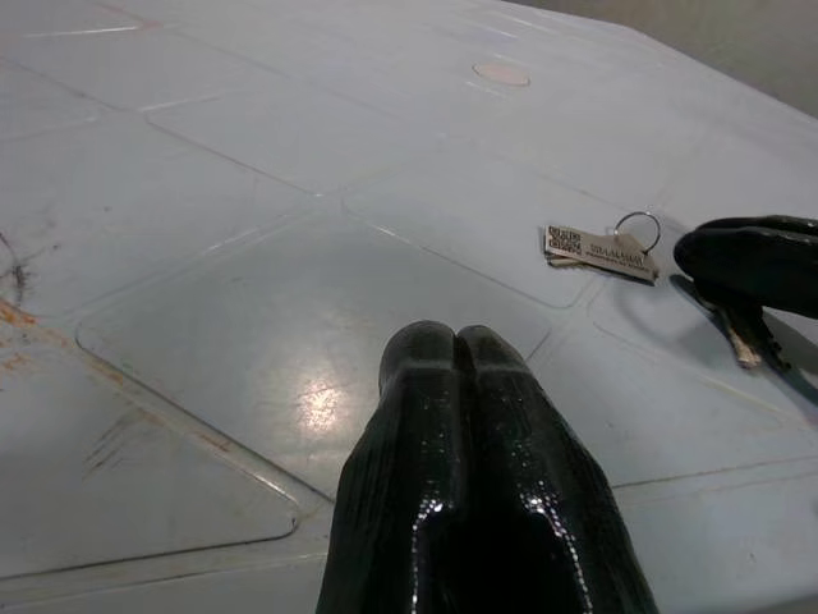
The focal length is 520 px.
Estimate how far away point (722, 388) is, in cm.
18.1
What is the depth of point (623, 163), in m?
0.324
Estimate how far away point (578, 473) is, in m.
0.064
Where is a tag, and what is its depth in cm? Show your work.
Location: (620, 255)
Endpoints: (546, 233), (653, 262)
Size in pixels = √((653 - 546)² + (262 - 233)²) = 111 px
Actual size ≈ 5.0 cm
Depth = focal length × actual size / size in pixels = 520 × 5.0 / 111 = 23.4 cm
